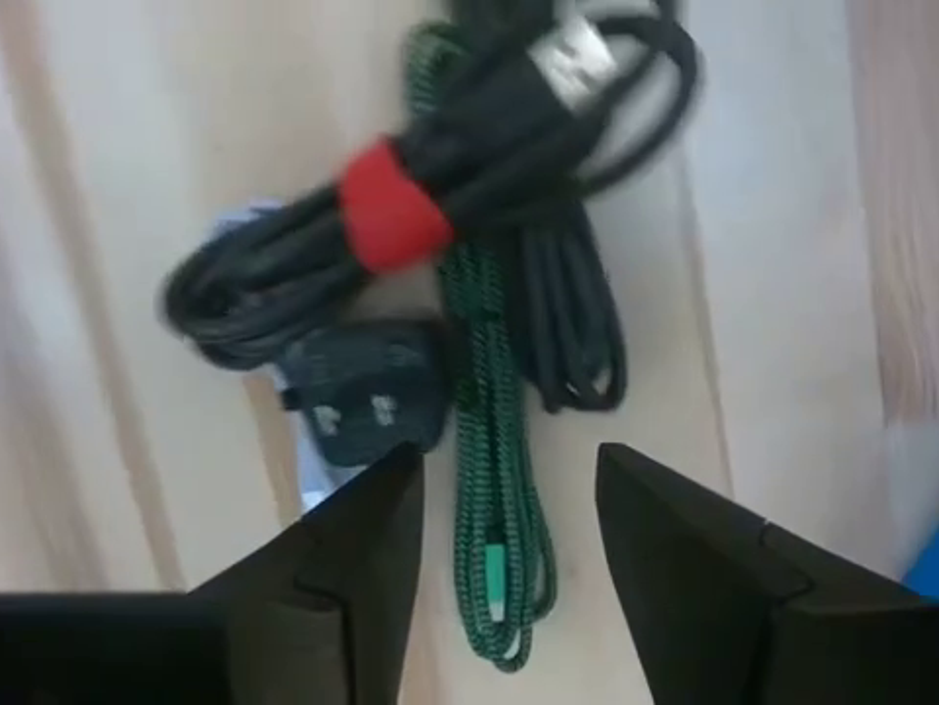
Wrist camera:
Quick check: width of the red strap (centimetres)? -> 1.8 cm
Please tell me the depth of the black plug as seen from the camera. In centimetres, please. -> 14.0 cm
